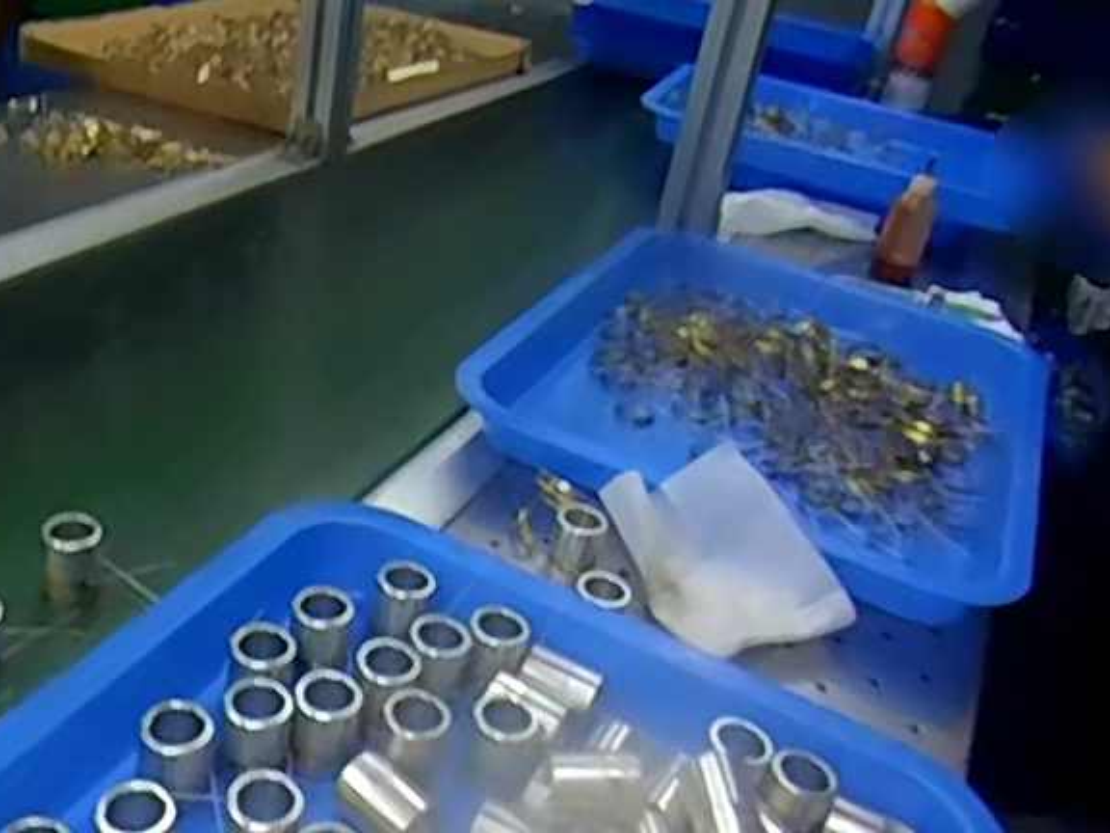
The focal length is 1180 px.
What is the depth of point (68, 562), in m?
0.478
